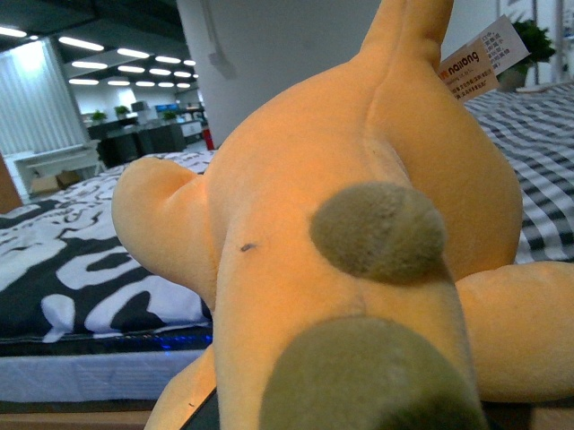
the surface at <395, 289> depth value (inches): 2.4
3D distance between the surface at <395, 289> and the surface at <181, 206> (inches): 3.2
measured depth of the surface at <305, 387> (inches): 2.1
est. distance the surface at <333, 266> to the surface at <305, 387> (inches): 0.8
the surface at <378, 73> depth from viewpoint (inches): 4.9
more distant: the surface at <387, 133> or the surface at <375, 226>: surface at <387, 133>
